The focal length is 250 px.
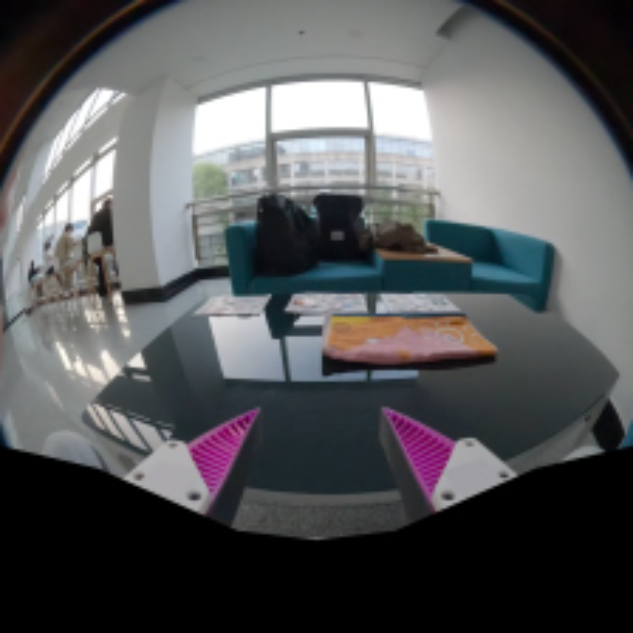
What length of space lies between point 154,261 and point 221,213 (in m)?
1.172

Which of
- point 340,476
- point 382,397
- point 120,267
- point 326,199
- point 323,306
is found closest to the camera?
point 340,476

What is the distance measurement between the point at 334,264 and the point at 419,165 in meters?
2.408

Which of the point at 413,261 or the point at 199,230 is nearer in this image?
the point at 413,261

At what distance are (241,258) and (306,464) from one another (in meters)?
0.991

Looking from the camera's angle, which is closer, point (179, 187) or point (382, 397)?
point (382, 397)

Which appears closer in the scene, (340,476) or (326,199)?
(340,476)

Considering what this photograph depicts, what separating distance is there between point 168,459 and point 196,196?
149.48 inches

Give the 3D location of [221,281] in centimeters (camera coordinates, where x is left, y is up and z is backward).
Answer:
(123.0, 44.8, -301.8)

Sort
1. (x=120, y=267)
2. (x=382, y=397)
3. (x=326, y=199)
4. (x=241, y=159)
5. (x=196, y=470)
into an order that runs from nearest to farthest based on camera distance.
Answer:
(x=196, y=470)
(x=382, y=397)
(x=326, y=199)
(x=120, y=267)
(x=241, y=159)

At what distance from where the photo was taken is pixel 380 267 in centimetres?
110.8

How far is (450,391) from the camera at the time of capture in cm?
32.2

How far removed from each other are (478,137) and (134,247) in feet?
12.447

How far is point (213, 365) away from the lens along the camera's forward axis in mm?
416

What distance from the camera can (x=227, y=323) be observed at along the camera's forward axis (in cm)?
58.8

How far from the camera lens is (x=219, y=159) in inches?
108.45

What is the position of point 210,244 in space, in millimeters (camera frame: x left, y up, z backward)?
(1492, 1000, -3144)

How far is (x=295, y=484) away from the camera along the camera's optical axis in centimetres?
20.9

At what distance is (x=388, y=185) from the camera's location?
273.6cm

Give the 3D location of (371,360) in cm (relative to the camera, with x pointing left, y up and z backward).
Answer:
(-9.3, -7.6, -41.0)

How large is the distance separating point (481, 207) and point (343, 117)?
2108 mm

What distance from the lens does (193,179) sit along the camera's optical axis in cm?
286.0

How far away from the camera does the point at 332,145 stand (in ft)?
8.693
